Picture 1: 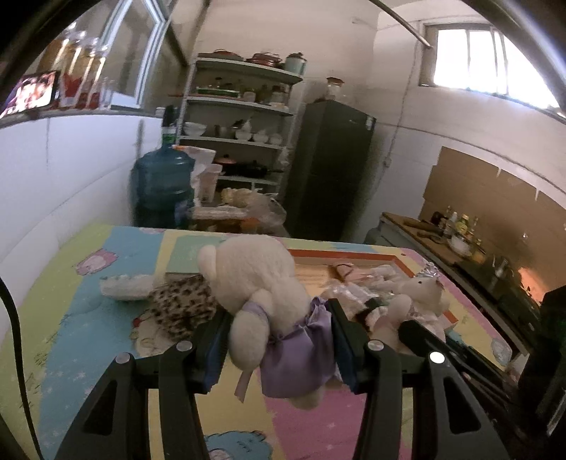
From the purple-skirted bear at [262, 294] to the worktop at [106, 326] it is 9 inches.
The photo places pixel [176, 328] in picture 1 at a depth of 8 inches.
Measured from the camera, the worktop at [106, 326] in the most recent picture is 7 inches away.
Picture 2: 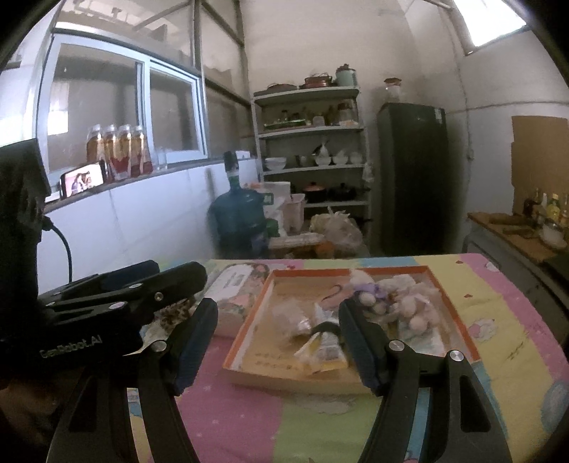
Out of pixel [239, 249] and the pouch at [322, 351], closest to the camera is the pouch at [322, 351].
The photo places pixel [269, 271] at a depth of 16 inches.
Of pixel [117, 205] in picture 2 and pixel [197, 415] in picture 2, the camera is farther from pixel [117, 205] in picture 2.
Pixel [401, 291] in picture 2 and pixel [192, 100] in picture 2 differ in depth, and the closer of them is pixel [401, 291] in picture 2.
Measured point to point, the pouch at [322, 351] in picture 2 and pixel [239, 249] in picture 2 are 37 inches apart.
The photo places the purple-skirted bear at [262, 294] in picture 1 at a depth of 4 inches.
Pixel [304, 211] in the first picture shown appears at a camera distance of 79 inches.
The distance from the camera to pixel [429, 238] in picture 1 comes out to 41 inches.
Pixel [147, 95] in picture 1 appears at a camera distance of 30 inches.
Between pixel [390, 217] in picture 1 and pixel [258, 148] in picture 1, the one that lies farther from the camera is pixel [258, 148] in picture 1.
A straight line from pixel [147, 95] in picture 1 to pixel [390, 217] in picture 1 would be 61 inches long.
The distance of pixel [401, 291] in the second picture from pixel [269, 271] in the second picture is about 9 inches.
